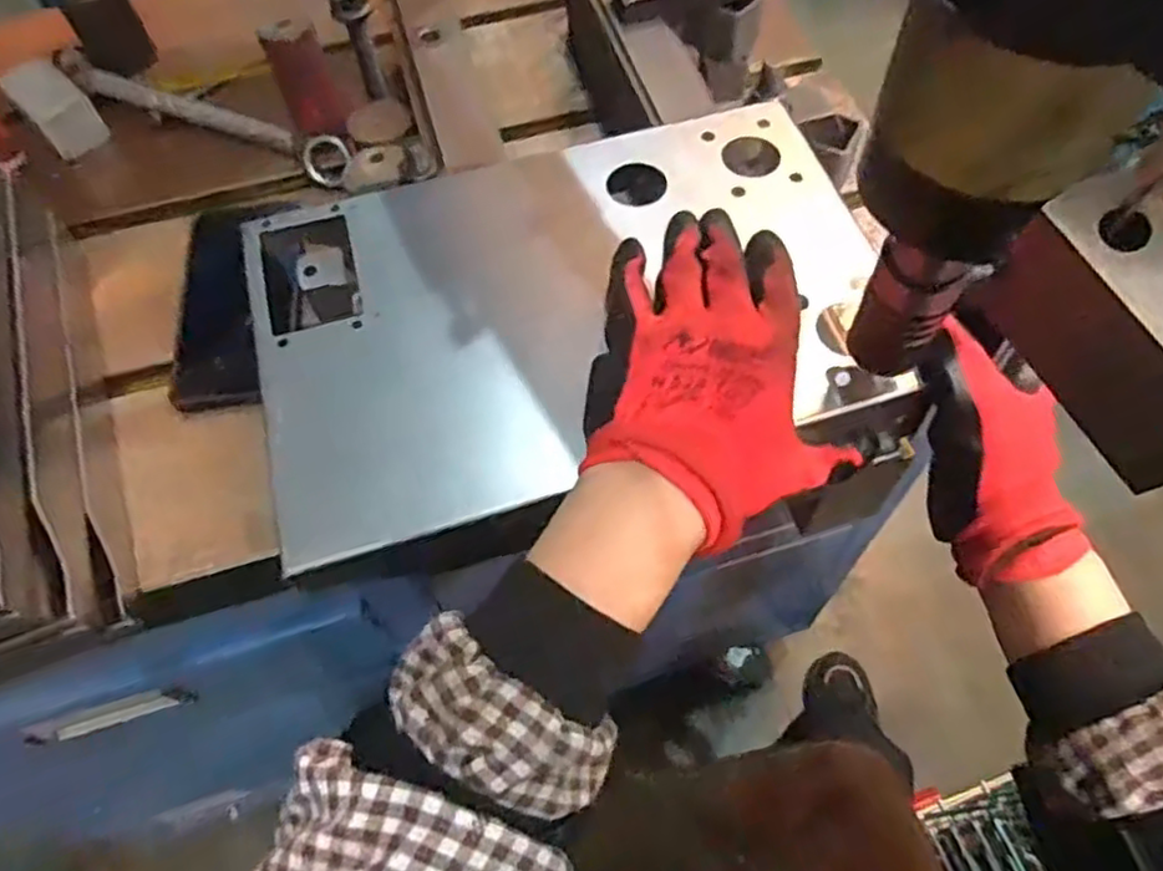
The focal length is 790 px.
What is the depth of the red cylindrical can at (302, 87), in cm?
57.3
